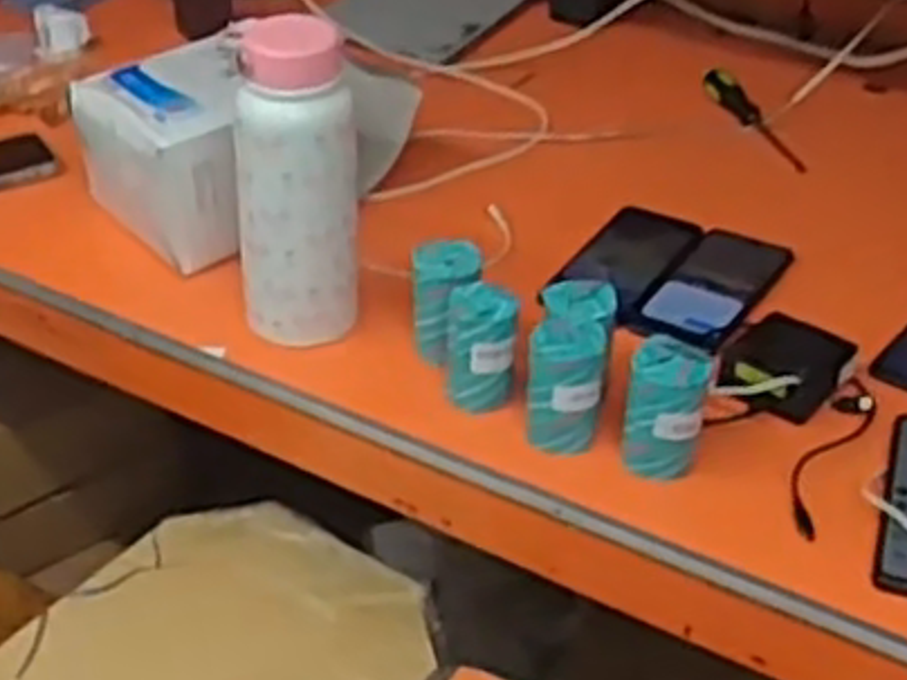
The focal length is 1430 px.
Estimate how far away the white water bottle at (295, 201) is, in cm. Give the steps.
Edge pixels: (295, 12), (295, 348)
Actual span: about 24.6 cm
Apparent span = 348 - 12 = 336 px
Depth = focal length * actual span / apparent span = 1430 * 24.6 / 336 = 104.7 cm
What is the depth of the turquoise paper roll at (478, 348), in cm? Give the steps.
Edge pixels: (487, 282), (478, 414)
Actual span: about 9.4 cm
Apparent span = sqrt((487 - 478)^2 + (414 - 282)^2) = 132 px
Depth = focal length * actual span / apparent span = 1430 * 9.4 / 132 = 101.8 cm
